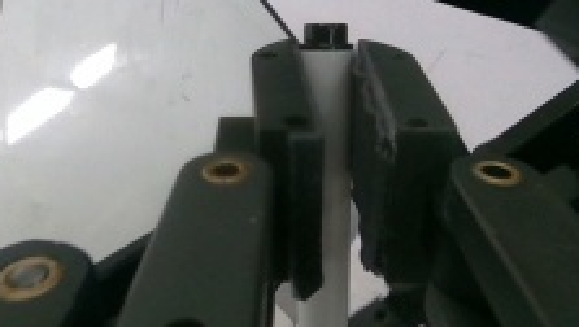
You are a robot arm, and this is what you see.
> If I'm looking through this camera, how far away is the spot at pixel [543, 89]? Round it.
15 in.
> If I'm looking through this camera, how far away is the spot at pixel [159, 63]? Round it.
9 in.
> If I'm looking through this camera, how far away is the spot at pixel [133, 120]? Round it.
8 in.
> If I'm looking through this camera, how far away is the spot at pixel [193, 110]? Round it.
9 in.
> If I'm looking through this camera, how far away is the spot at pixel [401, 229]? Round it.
4 in.
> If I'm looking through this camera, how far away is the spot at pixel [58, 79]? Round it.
8 in.
